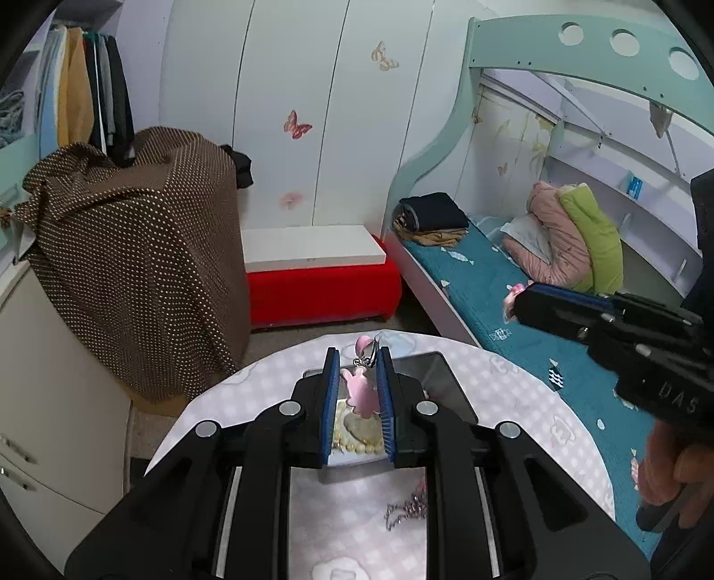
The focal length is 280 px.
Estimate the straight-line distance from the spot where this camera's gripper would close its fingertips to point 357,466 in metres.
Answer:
0.116

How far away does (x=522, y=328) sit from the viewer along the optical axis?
86.2cm

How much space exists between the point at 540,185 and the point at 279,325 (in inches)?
59.20

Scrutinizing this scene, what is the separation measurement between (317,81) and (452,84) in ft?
2.220

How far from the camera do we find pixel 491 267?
1180 millimetres

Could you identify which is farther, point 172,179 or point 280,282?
point 280,282

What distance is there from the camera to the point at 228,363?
2.001 ft

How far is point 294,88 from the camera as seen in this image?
90.3 cm

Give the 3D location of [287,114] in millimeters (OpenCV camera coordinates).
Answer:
(-296, -733, 971)

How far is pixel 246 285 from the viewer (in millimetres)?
968

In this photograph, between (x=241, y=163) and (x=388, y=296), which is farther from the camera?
(x=388, y=296)

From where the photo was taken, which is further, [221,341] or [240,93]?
[240,93]

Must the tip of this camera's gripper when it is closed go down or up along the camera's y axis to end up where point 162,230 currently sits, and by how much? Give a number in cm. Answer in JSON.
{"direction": "up", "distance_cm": 13.9}

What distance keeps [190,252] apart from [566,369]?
3.759ft

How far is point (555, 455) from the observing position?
232mm

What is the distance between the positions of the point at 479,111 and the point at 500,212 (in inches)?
27.90

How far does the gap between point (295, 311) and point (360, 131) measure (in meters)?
0.863

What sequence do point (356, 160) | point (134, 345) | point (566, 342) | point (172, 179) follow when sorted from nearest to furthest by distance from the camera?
point (172, 179)
point (134, 345)
point (566, 342)
point (356, 160)

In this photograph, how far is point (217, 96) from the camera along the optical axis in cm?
81.2

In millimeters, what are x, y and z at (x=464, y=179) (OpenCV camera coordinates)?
(612, -618, 1405)

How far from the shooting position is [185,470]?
5.1 centimetres

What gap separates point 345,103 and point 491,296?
1.021 metres

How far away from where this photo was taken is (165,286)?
0.453 m

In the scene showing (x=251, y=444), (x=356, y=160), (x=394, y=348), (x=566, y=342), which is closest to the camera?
(x=251, y=444)

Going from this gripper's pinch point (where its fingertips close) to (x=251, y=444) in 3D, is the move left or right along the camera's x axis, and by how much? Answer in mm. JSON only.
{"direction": "left", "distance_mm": 29}

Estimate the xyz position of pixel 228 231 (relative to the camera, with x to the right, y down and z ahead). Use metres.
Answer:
(-0.384, -0.167, 0.745)

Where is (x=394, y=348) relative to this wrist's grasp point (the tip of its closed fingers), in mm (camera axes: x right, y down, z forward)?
(50, 48, 230)
